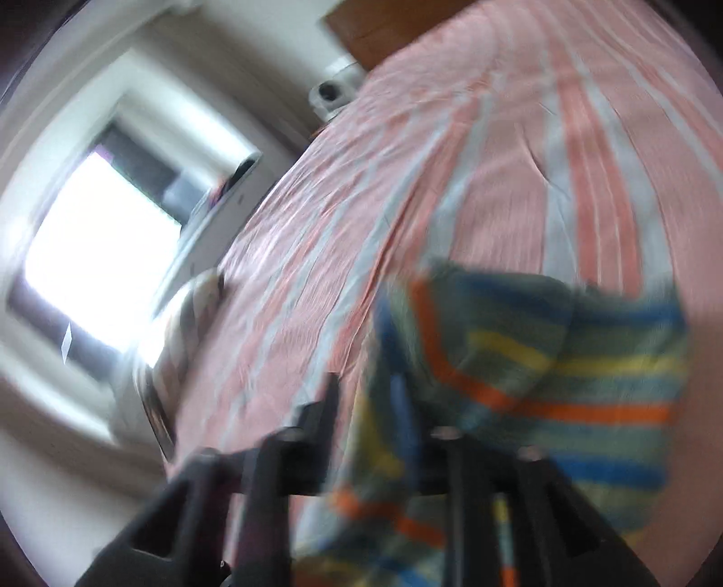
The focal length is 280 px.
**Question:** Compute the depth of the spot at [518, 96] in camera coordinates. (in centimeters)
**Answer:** 26.8 cm

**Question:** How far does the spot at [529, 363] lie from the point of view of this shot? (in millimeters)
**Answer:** 120 mm

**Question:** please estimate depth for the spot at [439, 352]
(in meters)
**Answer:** 0.140 m

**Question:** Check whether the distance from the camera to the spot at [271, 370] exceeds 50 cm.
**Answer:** no

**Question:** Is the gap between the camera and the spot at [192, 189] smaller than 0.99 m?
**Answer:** no

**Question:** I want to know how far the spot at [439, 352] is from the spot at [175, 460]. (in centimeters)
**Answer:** 45.8 cm

